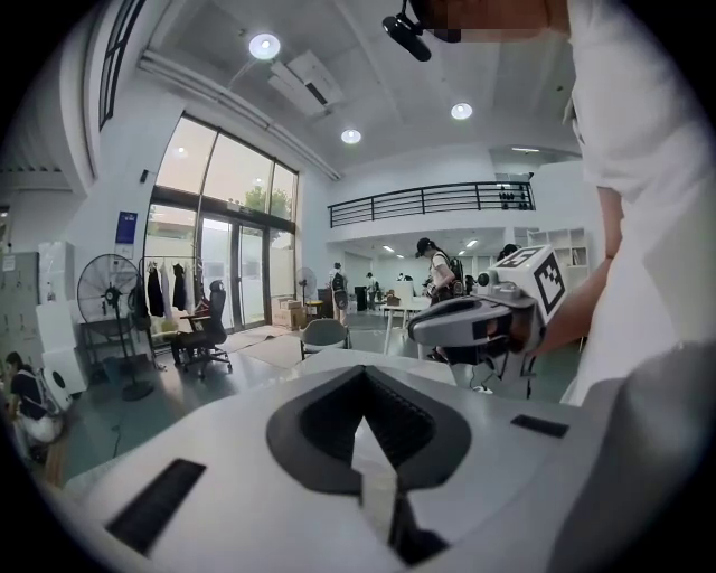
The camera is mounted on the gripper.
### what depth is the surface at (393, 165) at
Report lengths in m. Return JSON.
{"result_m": 4.71}

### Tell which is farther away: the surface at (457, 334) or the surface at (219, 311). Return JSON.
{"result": "surface at (219, 311)"}

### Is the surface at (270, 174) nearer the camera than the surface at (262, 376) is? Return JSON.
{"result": false}

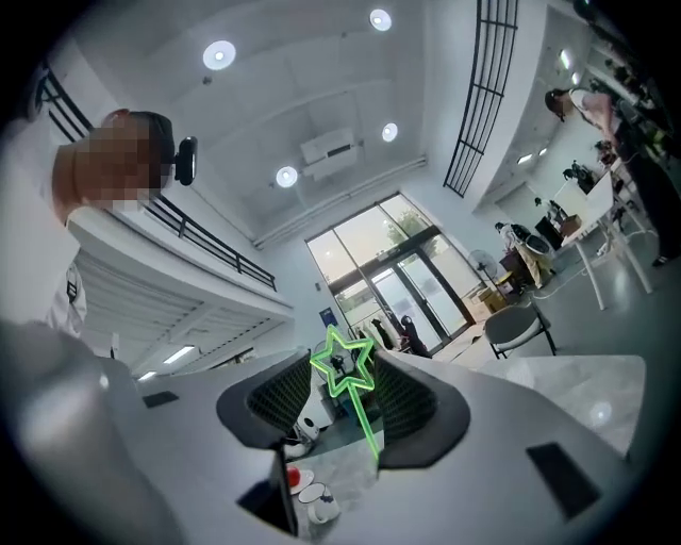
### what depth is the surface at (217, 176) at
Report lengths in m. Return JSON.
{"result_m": 3.12}

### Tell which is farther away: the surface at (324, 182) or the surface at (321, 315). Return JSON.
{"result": "surface at (324, 182)"}

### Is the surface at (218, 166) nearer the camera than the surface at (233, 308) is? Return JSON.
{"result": false}

